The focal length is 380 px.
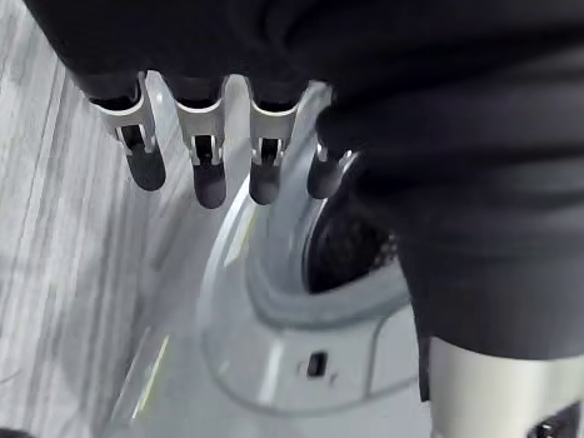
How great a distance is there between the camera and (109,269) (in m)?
0.618

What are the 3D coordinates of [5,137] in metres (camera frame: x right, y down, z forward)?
(-0.487, -0.138, 0.638)

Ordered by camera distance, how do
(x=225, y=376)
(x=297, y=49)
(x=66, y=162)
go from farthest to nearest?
(x=66, y=162), (x=225, y=376), (x=297, y=49)

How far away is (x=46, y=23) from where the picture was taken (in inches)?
3.24

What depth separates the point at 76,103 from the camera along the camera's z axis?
2.383 ft

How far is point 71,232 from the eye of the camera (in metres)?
0.621

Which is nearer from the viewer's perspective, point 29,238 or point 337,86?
point 337,86

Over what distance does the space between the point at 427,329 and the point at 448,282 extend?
0.054ft

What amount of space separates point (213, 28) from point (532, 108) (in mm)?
56

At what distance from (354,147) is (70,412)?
0.607m

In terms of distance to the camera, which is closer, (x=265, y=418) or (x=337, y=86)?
(x=337, y=86)

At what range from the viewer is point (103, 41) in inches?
3.31

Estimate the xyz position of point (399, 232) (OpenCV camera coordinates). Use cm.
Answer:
(1.9, 0.3, 6.7)

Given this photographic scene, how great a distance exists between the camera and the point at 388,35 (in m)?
0.055

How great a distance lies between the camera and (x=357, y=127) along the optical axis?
64 mm

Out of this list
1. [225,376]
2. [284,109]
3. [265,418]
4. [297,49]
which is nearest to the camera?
[297,49]

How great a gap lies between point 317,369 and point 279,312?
10.2 centimetres

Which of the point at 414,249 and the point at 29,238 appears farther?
the point at 29,238

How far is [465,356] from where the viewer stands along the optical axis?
71mm

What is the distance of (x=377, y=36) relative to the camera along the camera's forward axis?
0.185 feet

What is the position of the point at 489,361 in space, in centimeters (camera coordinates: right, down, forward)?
(3.6, 2.6, 6.8)

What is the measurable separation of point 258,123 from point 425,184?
0.102 metres

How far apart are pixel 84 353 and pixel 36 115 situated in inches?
17.17
